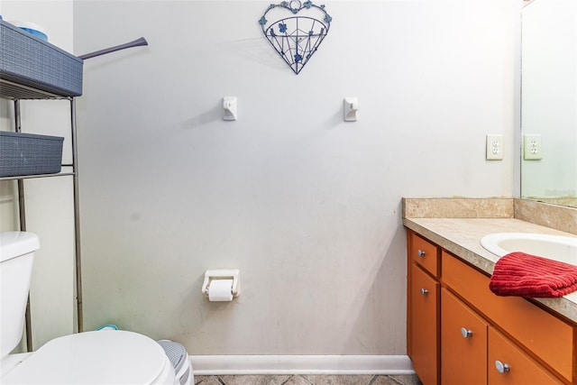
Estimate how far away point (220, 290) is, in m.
1.40
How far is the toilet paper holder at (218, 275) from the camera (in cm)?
149.9
